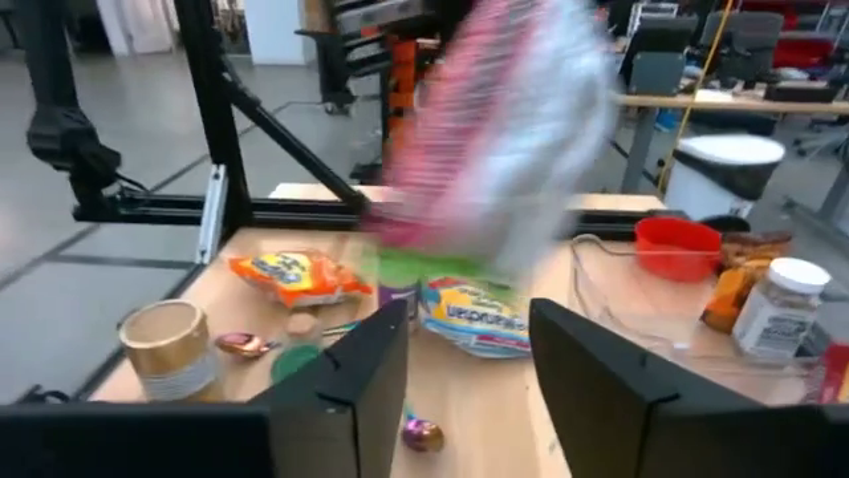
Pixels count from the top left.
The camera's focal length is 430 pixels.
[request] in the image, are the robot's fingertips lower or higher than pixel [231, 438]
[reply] higher
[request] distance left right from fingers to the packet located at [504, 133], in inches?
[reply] right: 0.5 in
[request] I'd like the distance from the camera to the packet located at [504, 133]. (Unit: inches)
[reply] about 4.9 in
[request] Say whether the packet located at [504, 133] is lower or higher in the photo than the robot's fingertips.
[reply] higher
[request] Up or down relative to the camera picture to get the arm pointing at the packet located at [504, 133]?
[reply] up
